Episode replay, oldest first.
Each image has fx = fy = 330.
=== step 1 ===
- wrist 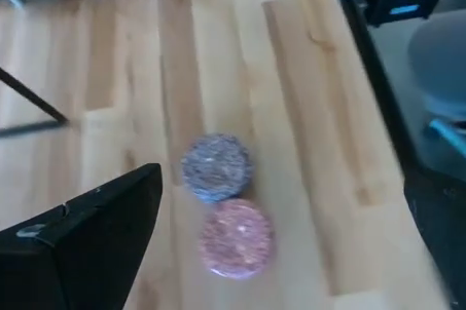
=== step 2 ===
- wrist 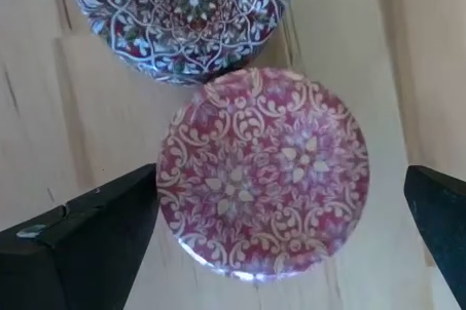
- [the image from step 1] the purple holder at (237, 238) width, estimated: 2.3 in
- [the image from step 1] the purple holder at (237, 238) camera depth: 10.6 in
